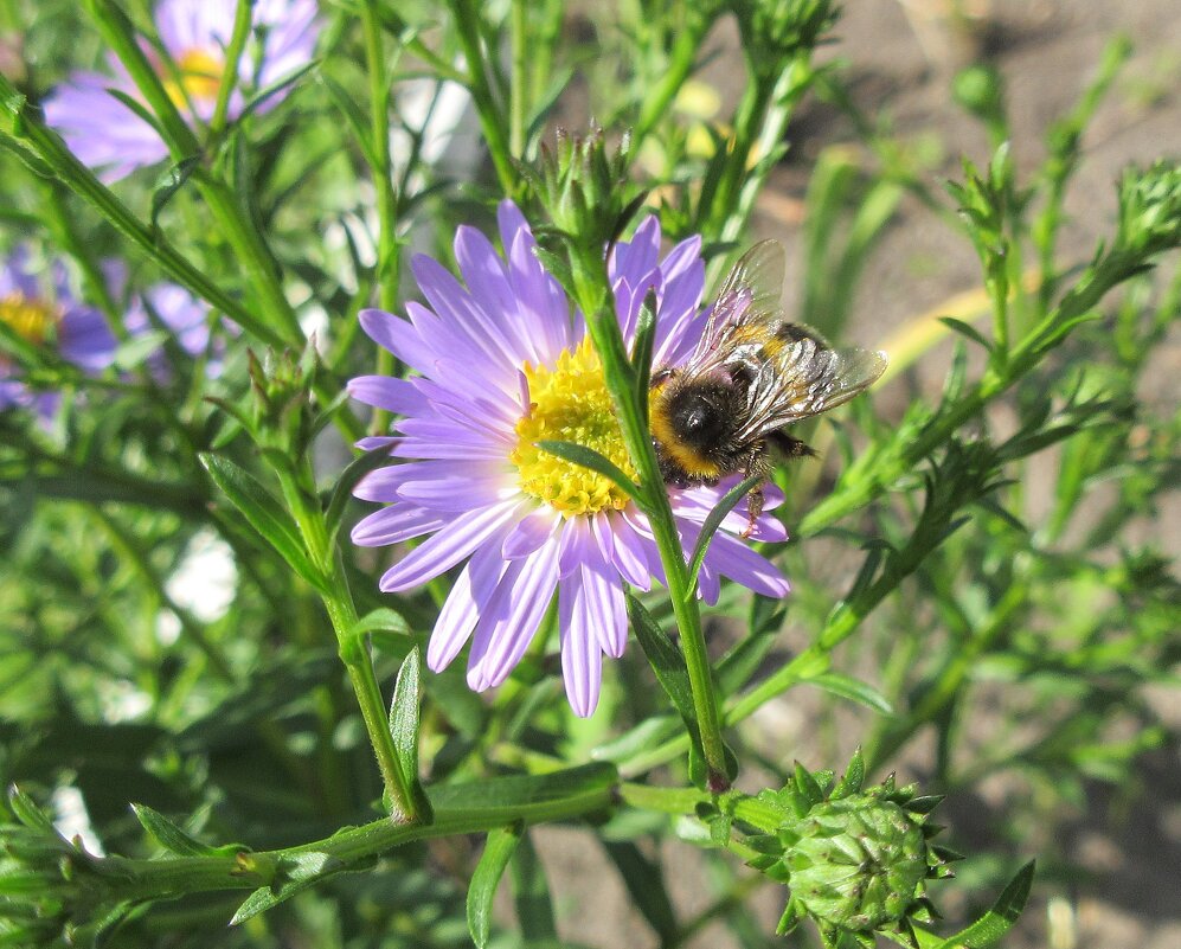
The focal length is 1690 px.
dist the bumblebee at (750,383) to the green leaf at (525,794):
3.5 centimetres.
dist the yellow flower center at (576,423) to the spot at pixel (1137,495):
6.9 centimetres.
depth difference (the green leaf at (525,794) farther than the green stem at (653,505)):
2.1 centimetres.
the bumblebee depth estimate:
12.6 centimetres.
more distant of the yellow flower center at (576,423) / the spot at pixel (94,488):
The spot at pixel (94,488).
